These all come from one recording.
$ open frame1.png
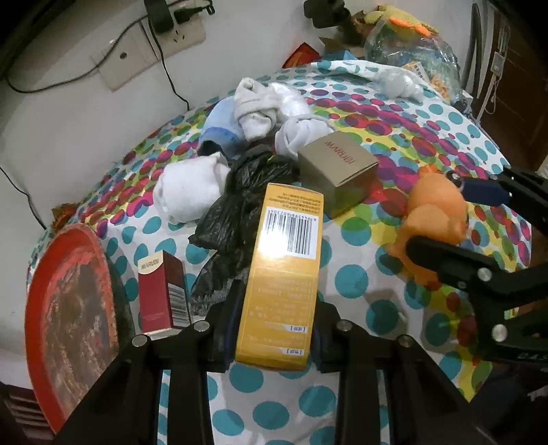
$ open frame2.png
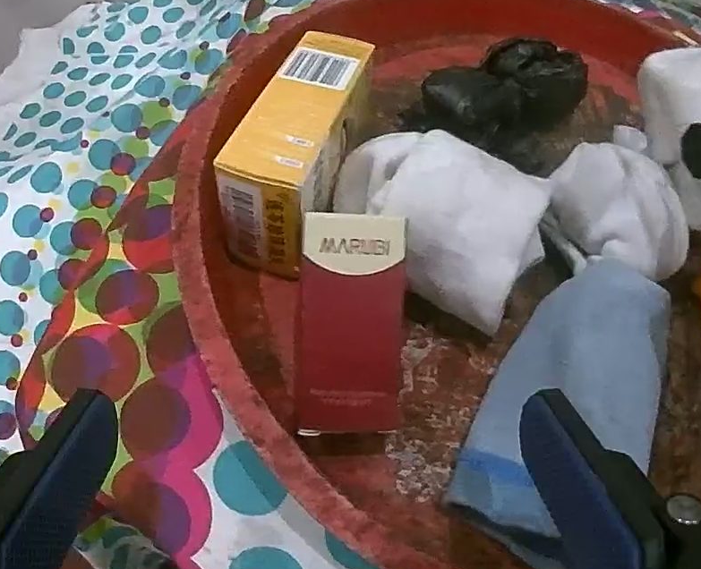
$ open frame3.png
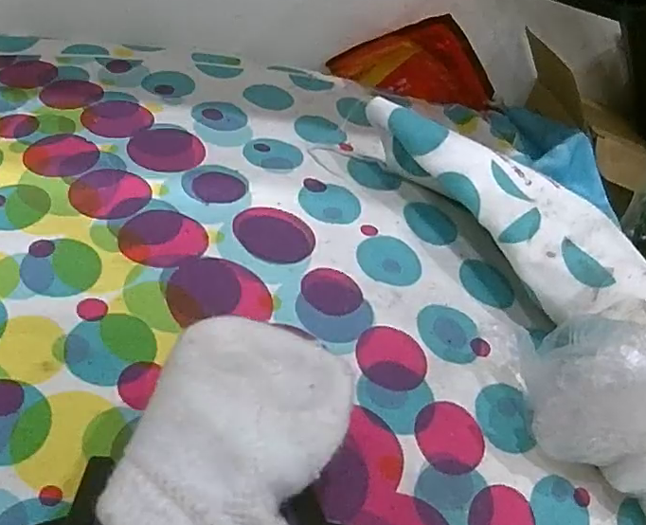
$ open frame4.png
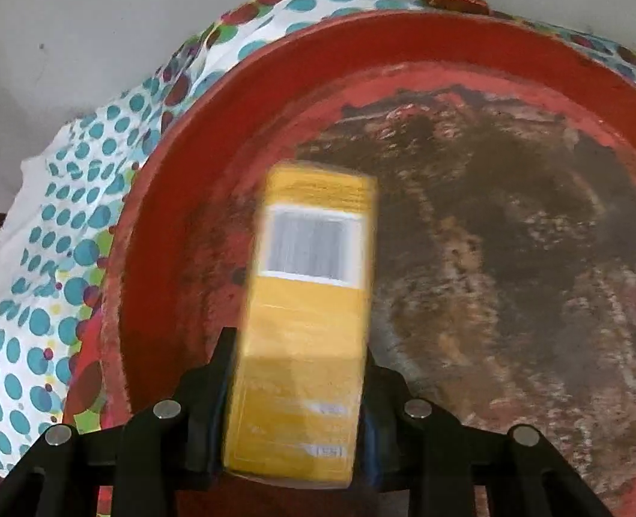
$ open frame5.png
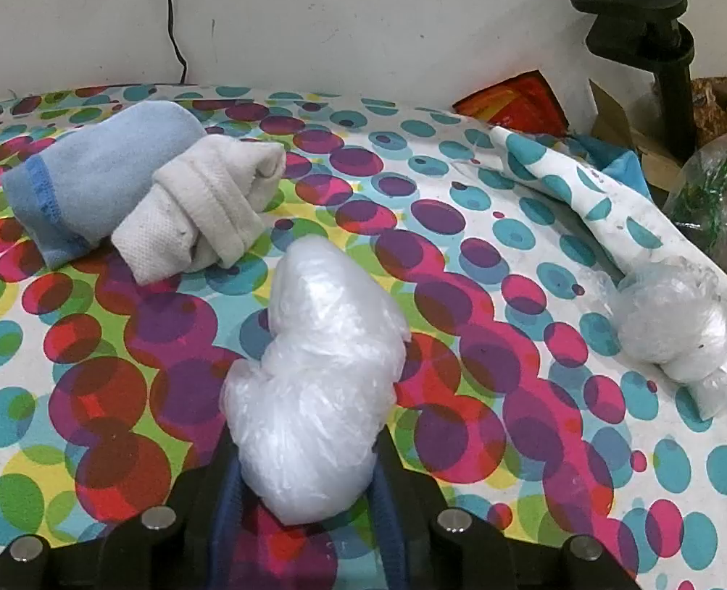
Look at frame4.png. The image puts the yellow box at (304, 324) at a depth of 0.087 m.
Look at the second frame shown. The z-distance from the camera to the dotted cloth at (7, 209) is 0.335 m.
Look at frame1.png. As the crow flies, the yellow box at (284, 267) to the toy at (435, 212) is 0.087 m.
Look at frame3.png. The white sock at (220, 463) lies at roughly 0.088 m from the camera.
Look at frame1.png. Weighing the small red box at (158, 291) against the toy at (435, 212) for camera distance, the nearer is the toy.
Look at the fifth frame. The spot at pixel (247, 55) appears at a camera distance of 0.281 m.
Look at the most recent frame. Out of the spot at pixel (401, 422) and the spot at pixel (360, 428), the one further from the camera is the spot at pixel (401, 422).
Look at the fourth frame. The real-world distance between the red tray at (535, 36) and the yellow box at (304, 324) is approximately 0.237 m.
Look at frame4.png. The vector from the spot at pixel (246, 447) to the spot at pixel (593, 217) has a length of 0.191 m.
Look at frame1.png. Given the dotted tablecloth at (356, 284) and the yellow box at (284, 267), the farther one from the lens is the dotted tablecloth.
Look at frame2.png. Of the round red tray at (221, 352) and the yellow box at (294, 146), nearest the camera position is the round red tray.
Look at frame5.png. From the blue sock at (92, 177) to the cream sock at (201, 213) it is 0.054 m.
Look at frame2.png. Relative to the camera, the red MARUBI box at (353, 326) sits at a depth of 0.149 m.
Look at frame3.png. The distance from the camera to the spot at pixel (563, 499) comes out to 0.153 m.
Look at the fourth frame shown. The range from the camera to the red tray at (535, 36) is 0.180 m.
